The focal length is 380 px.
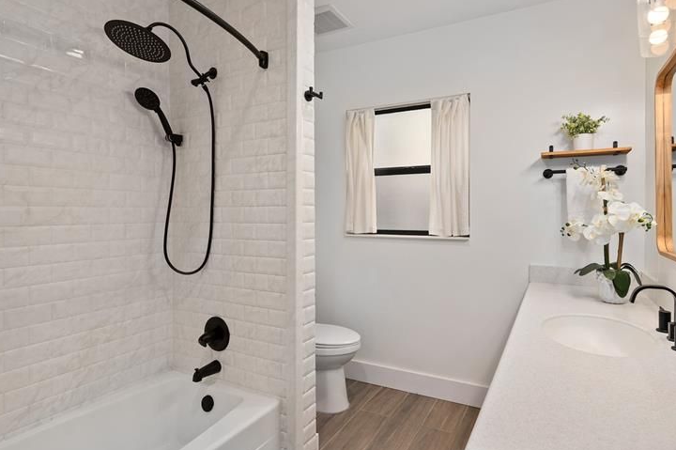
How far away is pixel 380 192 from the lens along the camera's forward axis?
2.86 meters

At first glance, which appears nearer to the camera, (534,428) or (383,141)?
(534,428)

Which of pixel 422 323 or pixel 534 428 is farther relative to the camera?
pixel 422 323

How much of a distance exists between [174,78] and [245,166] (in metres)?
0.79

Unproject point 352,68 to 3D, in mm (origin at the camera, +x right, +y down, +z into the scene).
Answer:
(127, -1209, 2845)

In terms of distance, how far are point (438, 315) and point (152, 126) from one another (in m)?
2.10

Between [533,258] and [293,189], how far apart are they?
1.52 metres

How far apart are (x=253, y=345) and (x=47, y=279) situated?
924mm

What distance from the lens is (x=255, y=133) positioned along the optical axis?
1.87 meters

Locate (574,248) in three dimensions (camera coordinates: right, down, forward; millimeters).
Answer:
(1388, 136, 2099)

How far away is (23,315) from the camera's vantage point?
1660 millimetres

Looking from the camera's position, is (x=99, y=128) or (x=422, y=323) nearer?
(x=99, y=128)

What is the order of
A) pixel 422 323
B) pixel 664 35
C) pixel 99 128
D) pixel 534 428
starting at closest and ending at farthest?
pixel 534 428
pixel 664 35
pixel 99 128
pixel 422 323

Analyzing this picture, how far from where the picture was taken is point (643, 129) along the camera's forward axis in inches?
75.6

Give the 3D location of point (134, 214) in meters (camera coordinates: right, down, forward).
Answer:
(-1.06, -0.06, 2.07)

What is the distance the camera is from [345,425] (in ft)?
7.41

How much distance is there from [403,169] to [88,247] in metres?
1.95

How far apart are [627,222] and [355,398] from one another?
193cm

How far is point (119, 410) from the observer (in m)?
1.86

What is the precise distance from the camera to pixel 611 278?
1.68 meters

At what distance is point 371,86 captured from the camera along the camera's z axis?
109 inches

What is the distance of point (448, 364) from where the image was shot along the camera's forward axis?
2.50 meters

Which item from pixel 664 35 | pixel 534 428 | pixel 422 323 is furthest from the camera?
pixel 422 323
